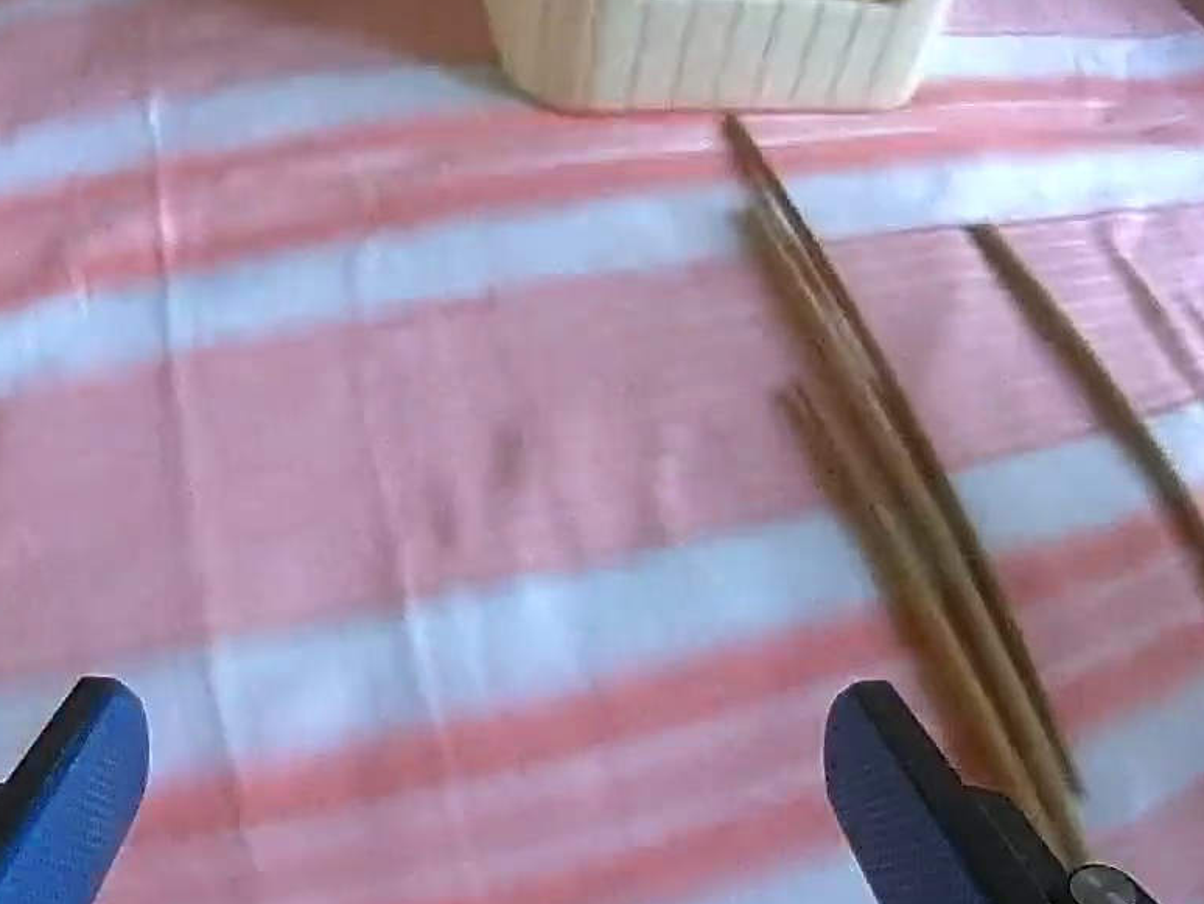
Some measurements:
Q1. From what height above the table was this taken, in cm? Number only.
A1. 20.1

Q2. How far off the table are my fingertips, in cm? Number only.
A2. 7.2

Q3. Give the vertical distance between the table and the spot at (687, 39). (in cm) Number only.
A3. 2.9

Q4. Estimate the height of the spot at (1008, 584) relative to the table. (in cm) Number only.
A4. 0.0

